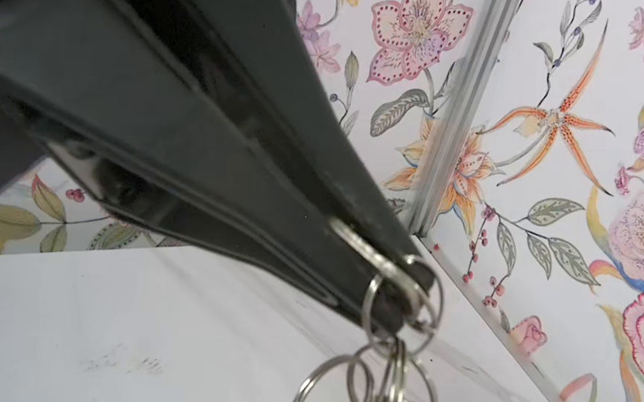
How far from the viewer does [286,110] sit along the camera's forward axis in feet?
0.30

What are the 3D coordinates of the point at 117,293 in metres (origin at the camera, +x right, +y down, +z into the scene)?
(-0.217, 0.095, 0.581)

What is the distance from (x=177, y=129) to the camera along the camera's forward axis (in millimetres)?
85

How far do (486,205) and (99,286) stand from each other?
53.7 centimetres

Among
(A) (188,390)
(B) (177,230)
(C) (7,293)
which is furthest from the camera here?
(C) (7,293)

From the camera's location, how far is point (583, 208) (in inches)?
23.97

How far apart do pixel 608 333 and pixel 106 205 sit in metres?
0.63

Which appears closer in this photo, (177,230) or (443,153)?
(177,230)

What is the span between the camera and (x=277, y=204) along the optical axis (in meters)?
0.09

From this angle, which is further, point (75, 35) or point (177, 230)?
point (177, 230)

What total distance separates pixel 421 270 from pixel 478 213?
72.3 cm

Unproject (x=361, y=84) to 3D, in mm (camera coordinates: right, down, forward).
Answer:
(61, -157, 717)

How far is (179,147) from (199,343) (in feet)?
1.63

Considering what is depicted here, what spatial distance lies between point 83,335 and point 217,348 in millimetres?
125

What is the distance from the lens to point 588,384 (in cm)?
59.3

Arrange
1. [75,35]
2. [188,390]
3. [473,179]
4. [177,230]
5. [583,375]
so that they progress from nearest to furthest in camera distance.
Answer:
1. [75,35]
2. [177,230]
3. [188,390]
4. [583,375]
5. [473,179]

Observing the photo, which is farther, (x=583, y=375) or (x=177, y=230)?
(x=583, y=375)

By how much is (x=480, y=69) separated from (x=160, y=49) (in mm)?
739

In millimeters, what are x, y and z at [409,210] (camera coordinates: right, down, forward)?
(161, 15, 877)

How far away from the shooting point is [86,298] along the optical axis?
0.57 meters

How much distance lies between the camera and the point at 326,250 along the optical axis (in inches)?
3.52

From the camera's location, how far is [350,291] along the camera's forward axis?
0.300ft

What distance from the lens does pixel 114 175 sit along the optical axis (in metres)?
0.12
